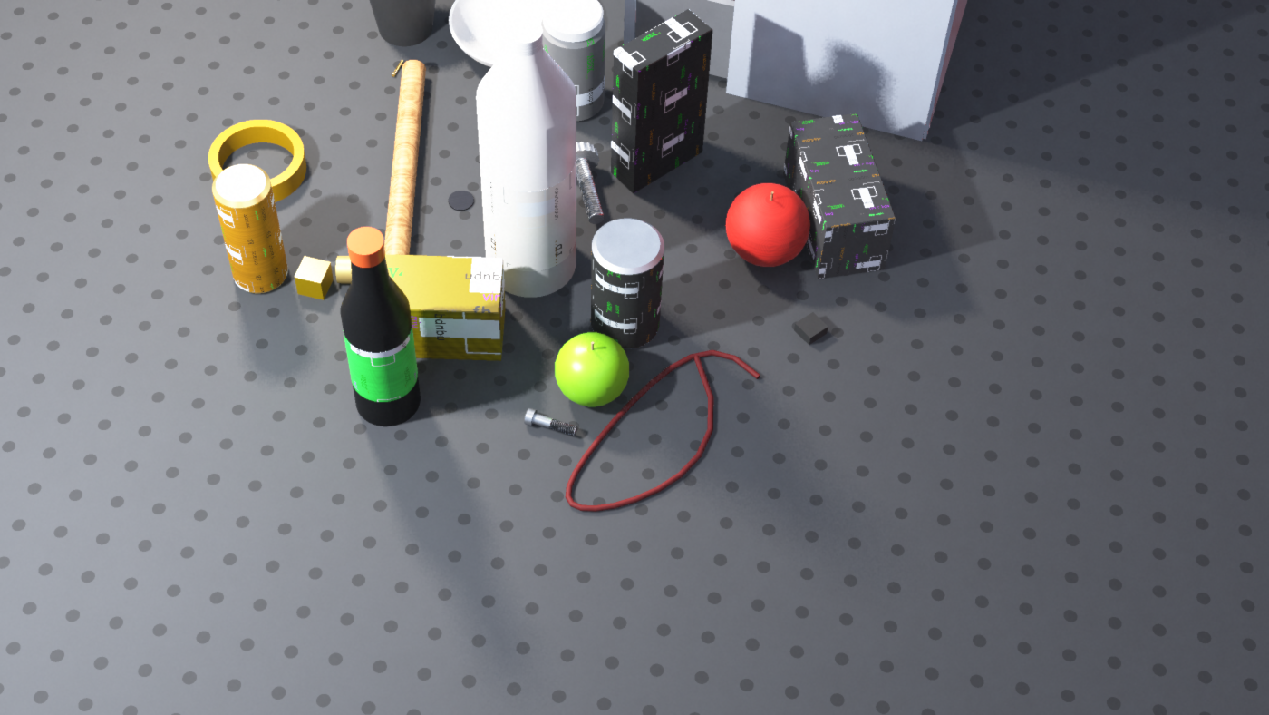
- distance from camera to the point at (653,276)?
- about 1.66 meters
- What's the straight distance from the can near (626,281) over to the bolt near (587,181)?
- about 0.21 meters
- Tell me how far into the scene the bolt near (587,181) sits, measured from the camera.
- about 1.83 meters
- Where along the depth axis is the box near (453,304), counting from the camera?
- about 1.67 meters
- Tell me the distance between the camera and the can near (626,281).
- about 1.65 meters
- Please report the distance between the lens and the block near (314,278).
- about 1.74 meters
